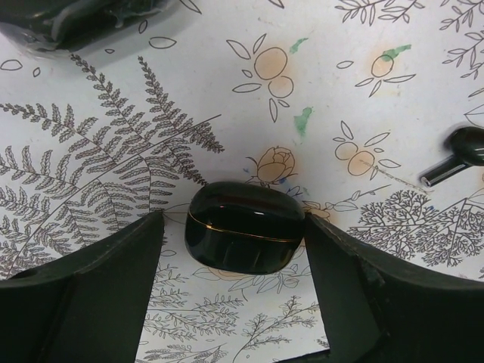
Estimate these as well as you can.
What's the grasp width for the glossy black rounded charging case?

5.2cm

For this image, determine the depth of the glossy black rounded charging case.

12.7cm

